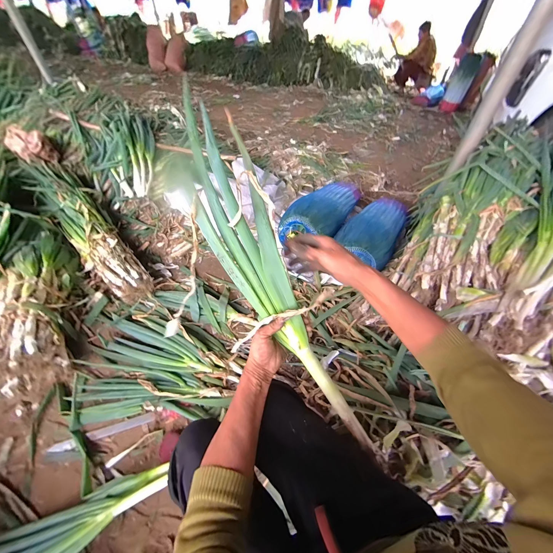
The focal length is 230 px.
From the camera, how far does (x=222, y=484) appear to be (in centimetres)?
30.4

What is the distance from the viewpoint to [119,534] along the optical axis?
0.62m

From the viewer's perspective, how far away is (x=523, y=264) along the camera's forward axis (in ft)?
2.49

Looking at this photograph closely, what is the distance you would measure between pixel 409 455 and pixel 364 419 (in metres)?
0.13

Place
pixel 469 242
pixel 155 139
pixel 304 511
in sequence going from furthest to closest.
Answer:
1. pixel 155 139
2. pixel 469 242
3. pixel 304 511

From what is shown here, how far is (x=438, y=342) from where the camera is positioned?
348 mm

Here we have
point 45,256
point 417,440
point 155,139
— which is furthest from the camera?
point 155,139

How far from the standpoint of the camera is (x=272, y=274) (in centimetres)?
39.0

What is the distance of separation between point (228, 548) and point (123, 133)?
69.36 inches

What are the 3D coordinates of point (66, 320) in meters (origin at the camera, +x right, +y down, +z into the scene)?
(-0.859, 0.181, 0.954)

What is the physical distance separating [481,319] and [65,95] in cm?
287.3

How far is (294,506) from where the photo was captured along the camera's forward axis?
1.312 ft

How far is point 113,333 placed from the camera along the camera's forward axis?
97.9cm

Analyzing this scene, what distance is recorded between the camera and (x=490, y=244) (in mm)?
828

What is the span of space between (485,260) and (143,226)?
1.50m

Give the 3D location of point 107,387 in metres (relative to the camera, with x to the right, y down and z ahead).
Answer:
(-0.615, 0.404, 0.850)

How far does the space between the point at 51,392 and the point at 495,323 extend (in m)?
1.47

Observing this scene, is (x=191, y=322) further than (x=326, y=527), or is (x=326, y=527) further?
(x=191, y=322)

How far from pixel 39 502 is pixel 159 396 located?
14.64 inches

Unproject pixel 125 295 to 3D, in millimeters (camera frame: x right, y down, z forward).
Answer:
(-671, 86, 1042)

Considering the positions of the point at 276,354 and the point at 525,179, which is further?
the point at 525,179

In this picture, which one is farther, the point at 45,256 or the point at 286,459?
the point at 45,256

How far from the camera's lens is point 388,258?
43.37 inches
